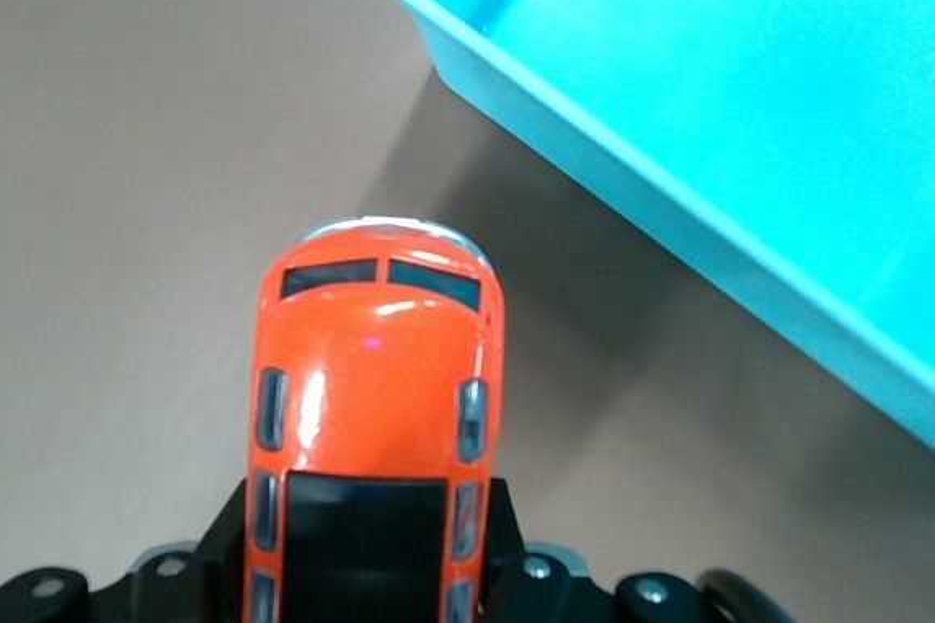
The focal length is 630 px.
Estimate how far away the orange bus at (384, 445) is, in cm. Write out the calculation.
Actual size ~ 4.3 cm
Edge pixels: (251, 440), (493, 450)
Size in pixels = sqrt((493 - 251)**2 + (450 - 440)**2) = 242 px
Depth = focal length * actual size / size in pixels = 630 * 4.3 / 242 = 11.2 cm
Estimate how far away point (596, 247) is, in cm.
23.5
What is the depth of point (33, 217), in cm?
24.7
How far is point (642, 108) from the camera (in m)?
0.229
